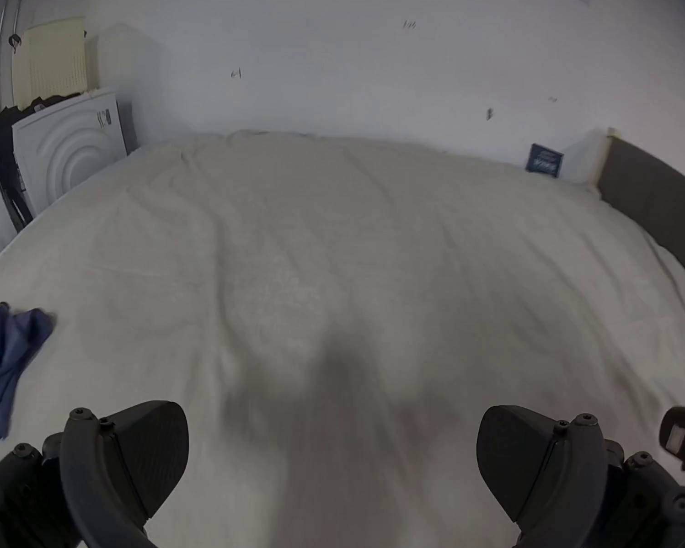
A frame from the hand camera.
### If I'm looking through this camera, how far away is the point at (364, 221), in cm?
The camera is 35.4 centimetres from the point at (364, 221).

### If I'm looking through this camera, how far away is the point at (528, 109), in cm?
The camera is 71.7 centimetres from the point at (528, 109).

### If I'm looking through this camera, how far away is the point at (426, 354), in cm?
The camera is 20.2 centimetres from the point at (426, 354).

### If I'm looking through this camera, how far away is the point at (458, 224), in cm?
The camera is 37.4 centimetres from the point at (458, 224).

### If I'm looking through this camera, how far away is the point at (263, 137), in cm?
The camera is 77.9 centimetres from the point at (263, 137).

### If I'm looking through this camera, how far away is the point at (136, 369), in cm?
The camera is 16.5 centimetres from the point at (136, 369).

